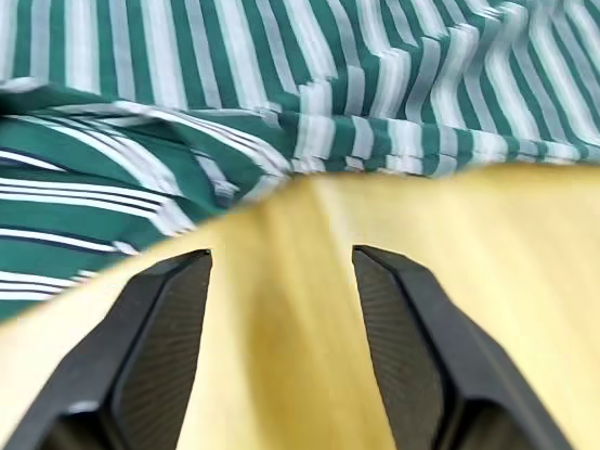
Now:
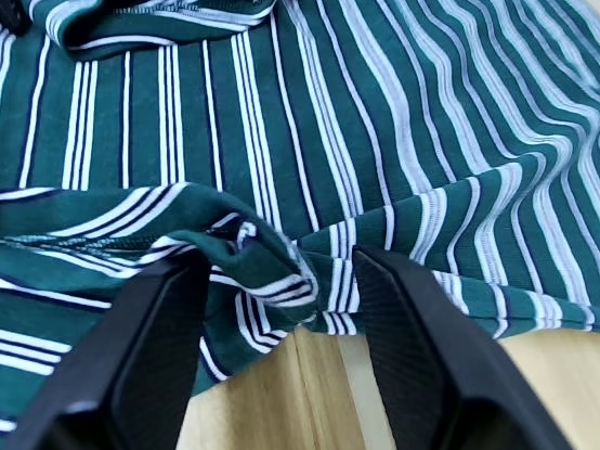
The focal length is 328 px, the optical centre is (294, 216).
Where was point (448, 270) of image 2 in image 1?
[407, 120]
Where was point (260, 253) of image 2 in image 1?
moved
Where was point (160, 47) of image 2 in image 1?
out of view
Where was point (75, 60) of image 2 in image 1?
out of view
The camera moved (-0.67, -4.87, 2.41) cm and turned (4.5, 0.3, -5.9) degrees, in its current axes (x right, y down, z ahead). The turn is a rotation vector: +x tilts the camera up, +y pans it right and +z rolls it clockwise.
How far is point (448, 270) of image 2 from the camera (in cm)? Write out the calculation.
Same point in image 1: (407, 120)
Lens distortion: small
Corrected for the turn = (407, 120) rotated by (-4.5, -0.3, 5.9) degrees = (411, 159)
Parallax in y = 159 - 270 = -111 px
Pixels from centre = 159 - 216 = -57 px
Depth = (focal length * move down - pixels from centre * move ahead) / parallax = (328 * (-4.87) - (-57) * 2.41) / (-111) = (-1597.36 - (-137.37)) / (-111) = -1459.99 / (-111) = 13.2 cm
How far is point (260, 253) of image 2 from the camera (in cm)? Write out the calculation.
Same point in image 1: it moved, so can't triangulate
Depth: about 9.1 cm
